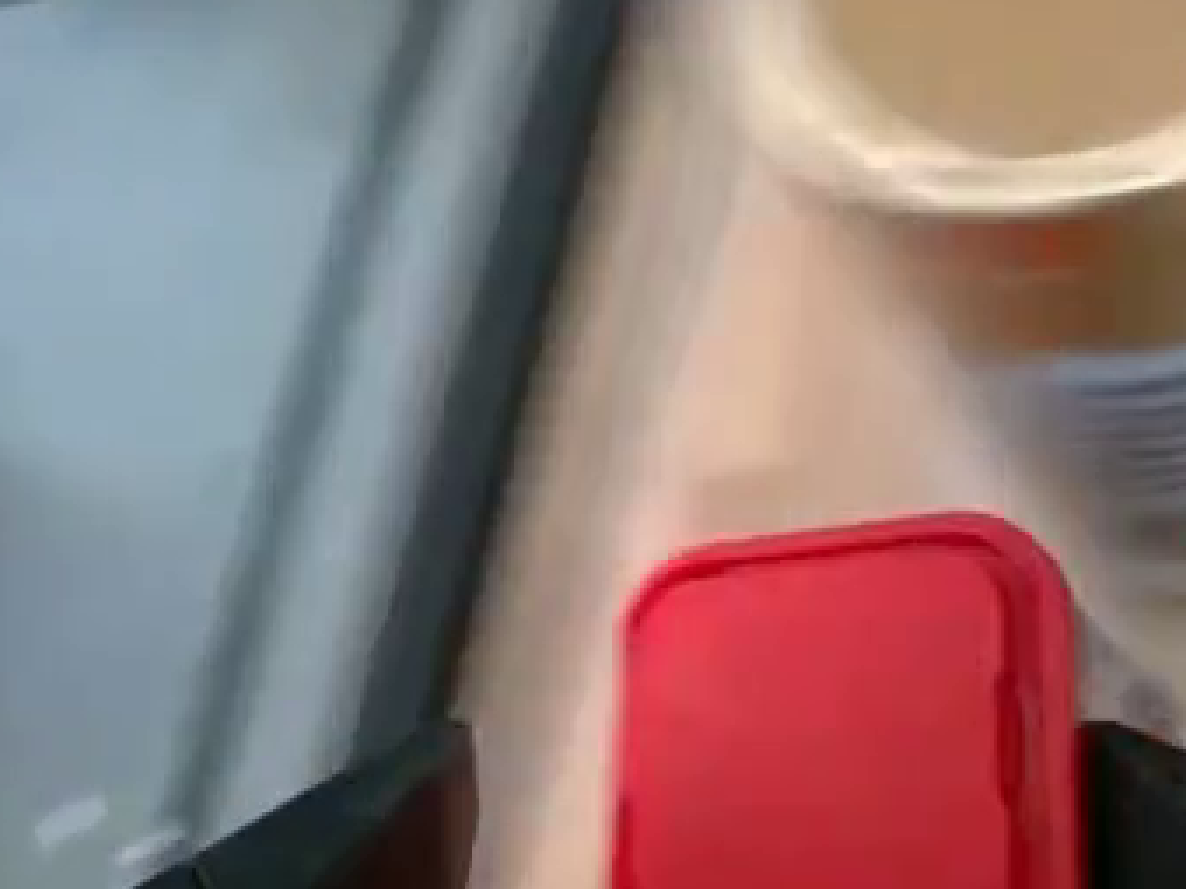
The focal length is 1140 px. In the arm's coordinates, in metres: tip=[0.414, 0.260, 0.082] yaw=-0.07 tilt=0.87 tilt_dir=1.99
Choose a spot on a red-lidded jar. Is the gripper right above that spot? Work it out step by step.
Red-lidded jar: pixel (844, 859)
Where the gripper would land: (782, 781)
Error right in the image: about 0.012 m
Error up in the image: about -0.010 m
Image right, in the arm's axes = (cos(yaw), sin(yaw)) = (cos(-0.07), sin(-0.07)) = (0.998, -0.070)
Image up, in the arm's axes = (-sin(yaw), cos(yaw)) = (0.070, 0.998)
Move = error right * image right + error up * image up = 0.012 * (0.998, -0.070) + (-0.010) * (0.070, 0.998) = (0.011, -0.011) m
Goal = tip + move = (0.414, 0.260) + (0.011, -0.011) = (0.425, 0.249) m
Distance to move = sqrt(0.011^2 + (-0.011)^2) = 0.016 m
Lined up (within 0.02 m)? 0.016 < 0.02, so yes
